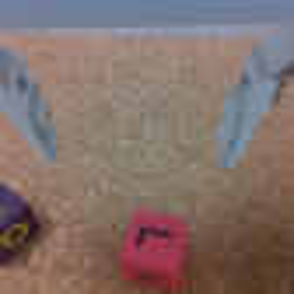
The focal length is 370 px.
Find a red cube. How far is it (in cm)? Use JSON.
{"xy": [152, 253], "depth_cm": 21.2}
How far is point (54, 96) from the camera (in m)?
0.34
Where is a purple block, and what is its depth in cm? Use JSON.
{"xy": [19, 225], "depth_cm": 23.8}
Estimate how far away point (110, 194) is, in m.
0.28
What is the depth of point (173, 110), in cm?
32.8
